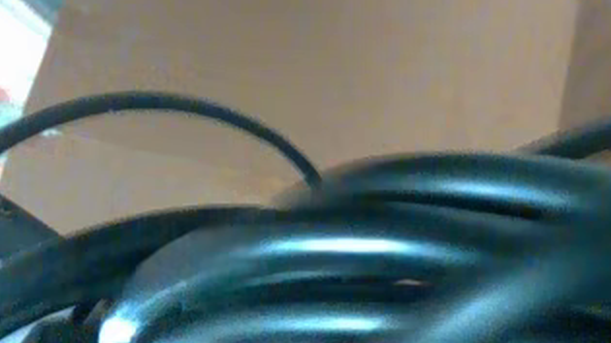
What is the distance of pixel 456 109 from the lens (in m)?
0.918

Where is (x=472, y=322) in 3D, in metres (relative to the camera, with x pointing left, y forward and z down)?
(-0.018, 0.067, 0.017)

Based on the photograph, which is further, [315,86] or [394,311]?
[315,86]

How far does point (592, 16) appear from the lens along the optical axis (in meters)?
0.859

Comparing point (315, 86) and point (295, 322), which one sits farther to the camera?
point (315, 86)

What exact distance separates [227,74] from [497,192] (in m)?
0.882

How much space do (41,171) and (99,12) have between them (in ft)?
0.797

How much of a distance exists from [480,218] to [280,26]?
90.0 centimetres

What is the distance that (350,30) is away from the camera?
3.083 feet

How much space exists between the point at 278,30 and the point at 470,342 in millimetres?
904

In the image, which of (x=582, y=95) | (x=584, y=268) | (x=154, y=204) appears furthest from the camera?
(x=154, y=204)

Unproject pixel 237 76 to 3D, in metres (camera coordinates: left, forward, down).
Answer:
(0.094, 0.930, -0.136)

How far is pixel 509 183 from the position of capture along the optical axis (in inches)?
2.75

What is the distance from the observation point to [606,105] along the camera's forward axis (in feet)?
2.401

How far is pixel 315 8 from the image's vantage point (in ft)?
3.105

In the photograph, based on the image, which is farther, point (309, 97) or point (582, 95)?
point (309, 97)

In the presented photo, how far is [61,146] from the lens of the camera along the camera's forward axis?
92.0 centimetres

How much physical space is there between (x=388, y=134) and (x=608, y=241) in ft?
2.812

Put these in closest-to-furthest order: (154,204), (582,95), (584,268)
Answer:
(584,268)
(582,95)
(154,204)

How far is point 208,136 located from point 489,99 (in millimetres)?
414

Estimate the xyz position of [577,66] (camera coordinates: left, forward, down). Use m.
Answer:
(-0.396, 0.882, -0.153)

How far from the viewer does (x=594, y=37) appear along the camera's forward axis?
2.725 ft

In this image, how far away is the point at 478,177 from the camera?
71 millimetres
